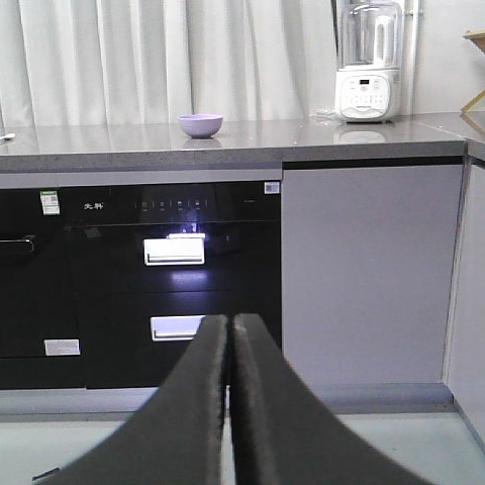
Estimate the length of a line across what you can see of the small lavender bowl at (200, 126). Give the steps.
Actual size ≈ 11.1 cm
Edges: (181, 126), (220, 126)
Size in the image = 220 - 181 = 39 px
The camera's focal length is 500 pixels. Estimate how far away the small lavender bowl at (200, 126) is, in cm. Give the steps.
Depth = focal length · actual size / size in the image = 500 · 11.1 / 39 = 142.3 cm
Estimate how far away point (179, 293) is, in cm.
141.0
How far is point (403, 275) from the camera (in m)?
1.370
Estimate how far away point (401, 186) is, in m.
1.287
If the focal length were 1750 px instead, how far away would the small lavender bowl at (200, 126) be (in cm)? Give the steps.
Depth = focal length · actual size / size in the image = 1750 · 11.1 / 39 = 498.1 cm
